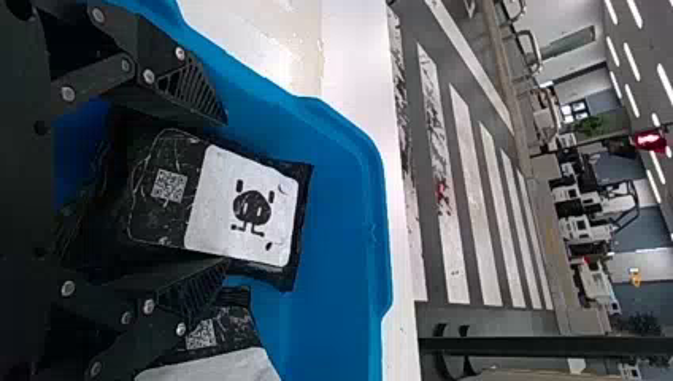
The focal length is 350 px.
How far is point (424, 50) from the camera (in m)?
3.202
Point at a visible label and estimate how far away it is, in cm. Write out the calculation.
Position in the image: (242, 218)
Edge pixels: (234, 255), (257, 164)
Span in the image = √((257 - 234)² + (255 - 164)²) = 94 px
Actual span ≈ 5.4 cm
Distance from the camera = focal length × actual span / span in the image = 350 × 5.4 / 94 = 20.1 cm
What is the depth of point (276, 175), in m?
0.214
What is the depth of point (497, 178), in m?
4.196
